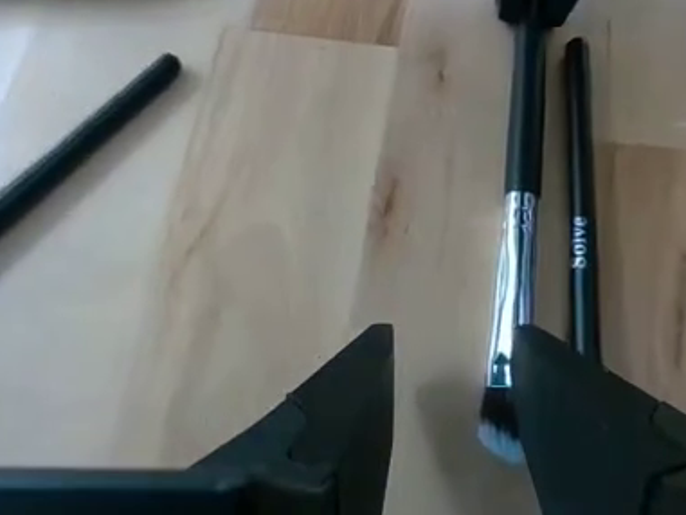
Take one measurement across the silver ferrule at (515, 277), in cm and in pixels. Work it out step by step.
Physical size ≈ 4.1 cm
Opposite edges: (504, 386), (525, 192)
Apparent size = √((525 - 504)² + (386 - 192)²) = 195 px
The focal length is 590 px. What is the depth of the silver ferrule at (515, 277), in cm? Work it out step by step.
Depth = focal length · physical size / apparent size = 590 · 4.1 / 195 = 12.4 cm
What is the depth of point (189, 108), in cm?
13.6
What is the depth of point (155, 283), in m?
0.12
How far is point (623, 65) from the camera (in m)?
0.14
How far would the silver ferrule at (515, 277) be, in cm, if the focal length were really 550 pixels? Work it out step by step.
Depth = focal length · physical size / apparent size = 550 · 4.1 / 195 = 11.6 cm
